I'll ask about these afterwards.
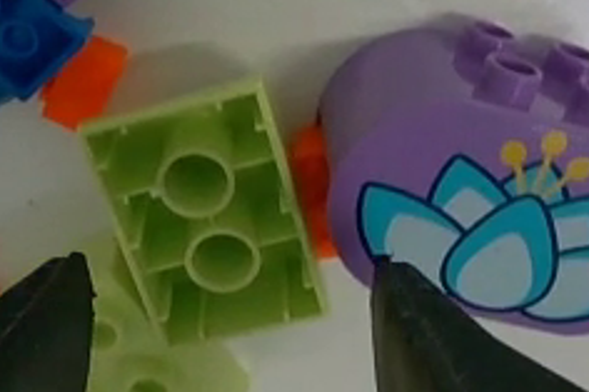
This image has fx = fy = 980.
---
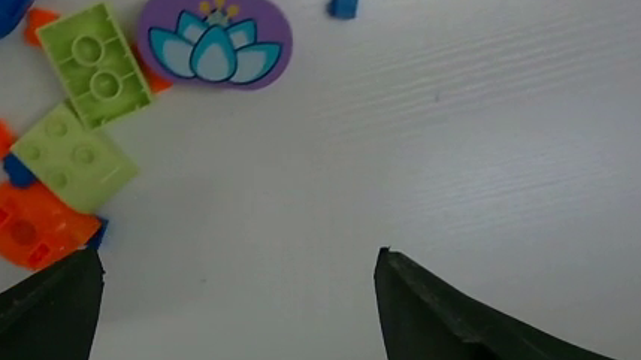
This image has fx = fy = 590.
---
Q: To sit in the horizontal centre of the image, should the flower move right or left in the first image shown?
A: left
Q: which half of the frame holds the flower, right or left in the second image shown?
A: left
